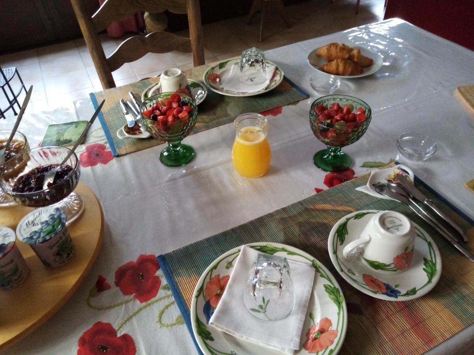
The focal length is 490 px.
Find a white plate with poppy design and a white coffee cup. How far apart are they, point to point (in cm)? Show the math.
White plate with poppy design: at (380, 281), depth ≈ 66.3 cm
White coffee cup: at (384, 243), depth ≈ 65.0 cm
Difference across the image ≈ 5.3 cm
Depth difference = 66.3 - 65.0 = 1.3 cm
Distance = √(difference across the image² + depth difference²) = √(5.3² + 1.3²) = 5.5 cm
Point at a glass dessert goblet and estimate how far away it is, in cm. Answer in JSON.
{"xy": [338, 128], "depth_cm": 79.8}
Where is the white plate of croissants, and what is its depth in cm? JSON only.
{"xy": [345, 60], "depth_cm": 107.7}
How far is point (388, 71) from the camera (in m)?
1.11
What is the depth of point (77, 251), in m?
0.71
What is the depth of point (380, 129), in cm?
94.0
